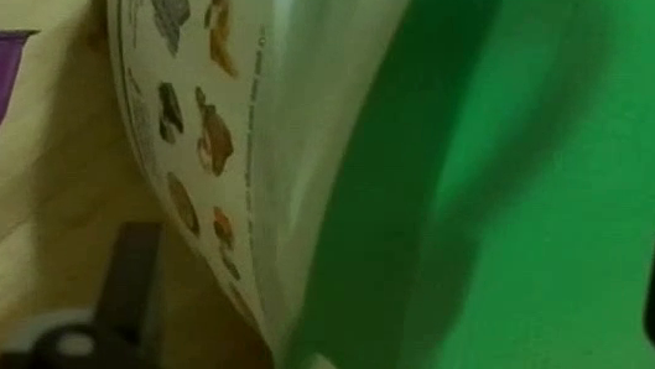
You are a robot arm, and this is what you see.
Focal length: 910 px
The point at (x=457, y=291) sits 207 mm from the camera.
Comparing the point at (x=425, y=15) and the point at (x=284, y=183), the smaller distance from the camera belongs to the point at (x=425, y=15).
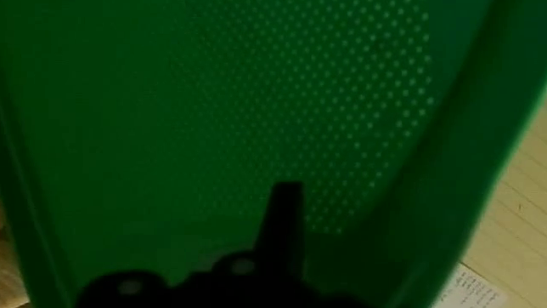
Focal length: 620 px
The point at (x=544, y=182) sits 1763 mm from the camera.
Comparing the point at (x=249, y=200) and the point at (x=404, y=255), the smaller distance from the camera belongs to the point at (x=404, y=255).
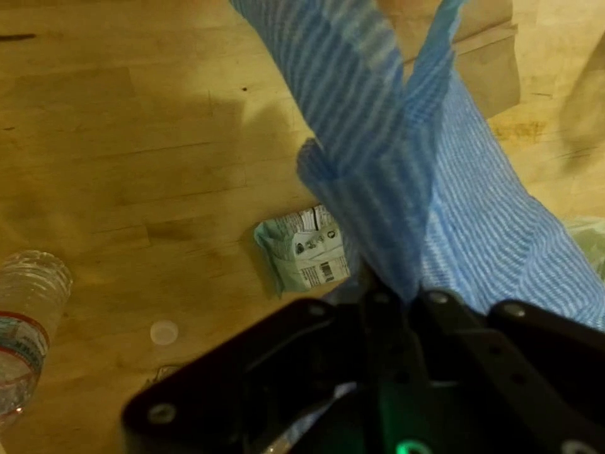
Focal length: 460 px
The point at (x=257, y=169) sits 439 mm from the camera.
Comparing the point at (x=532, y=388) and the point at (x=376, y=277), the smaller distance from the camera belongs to the point at (x=532, y=388).
